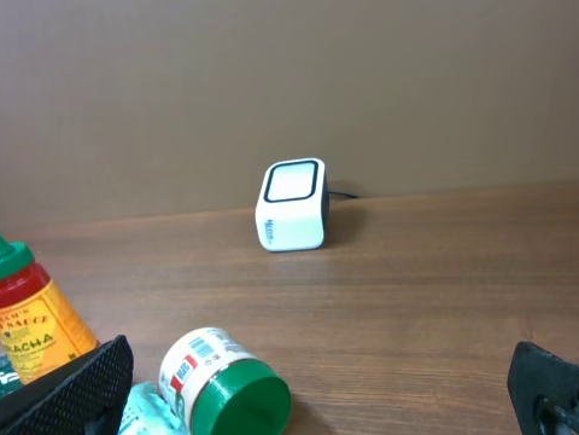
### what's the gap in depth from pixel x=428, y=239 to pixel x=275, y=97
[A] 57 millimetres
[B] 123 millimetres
B

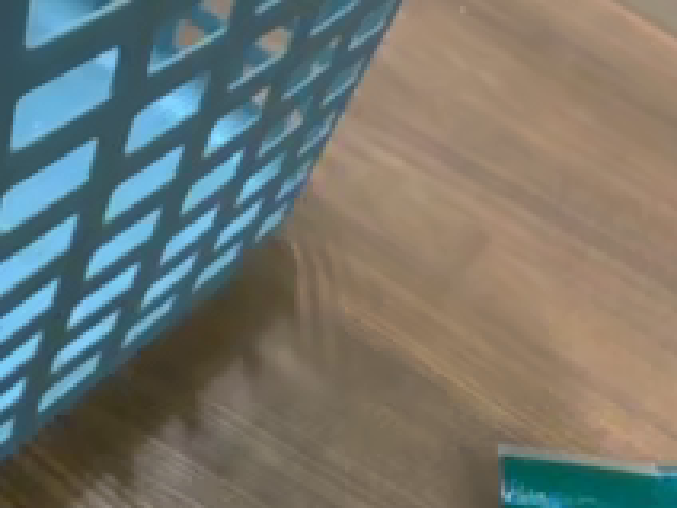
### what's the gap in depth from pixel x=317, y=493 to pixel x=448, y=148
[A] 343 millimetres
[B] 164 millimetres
B

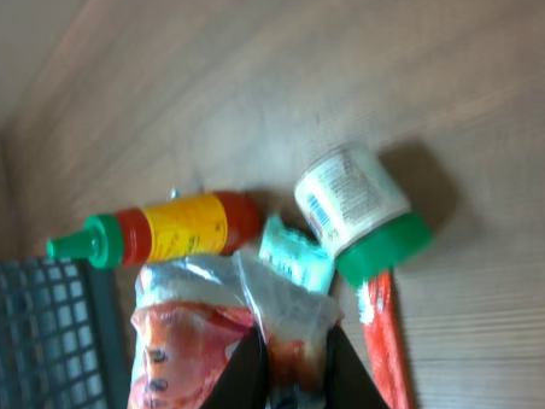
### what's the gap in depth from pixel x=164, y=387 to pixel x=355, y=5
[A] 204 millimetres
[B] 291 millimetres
A

